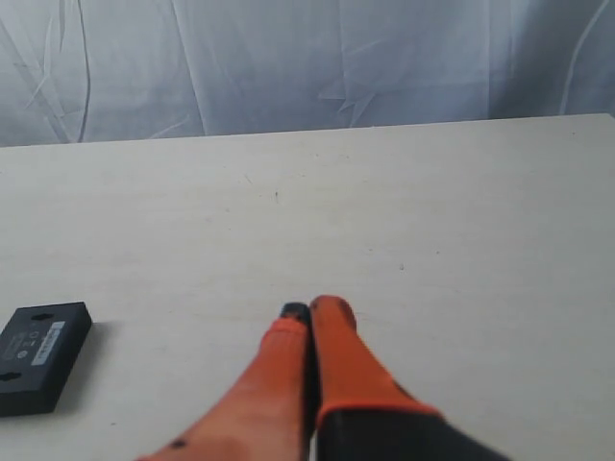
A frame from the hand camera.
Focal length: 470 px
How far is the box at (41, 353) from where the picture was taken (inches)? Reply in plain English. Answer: Looking through the camera, the box at (41, 353) is about 13.1 inches away.
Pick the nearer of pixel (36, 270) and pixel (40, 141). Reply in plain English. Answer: Looking at pixel (36, 270) and pixel (40, 141), the camera sits closer to pixel (36, 270).
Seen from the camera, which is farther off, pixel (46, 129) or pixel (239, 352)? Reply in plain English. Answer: Comparing how far pixel (46, 129) and pixel (239, 352) are from the camera, the farther is pixel (46, 129).
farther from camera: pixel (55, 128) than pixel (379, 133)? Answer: Yes.
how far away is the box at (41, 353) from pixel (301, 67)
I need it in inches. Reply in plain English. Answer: The distance from pixel (301, 67) to the box at (41, 353) is 22.4 inches.
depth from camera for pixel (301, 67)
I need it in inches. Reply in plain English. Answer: Along the camera's viewing axis, pixel (301, 67) is 30.0 inches out.
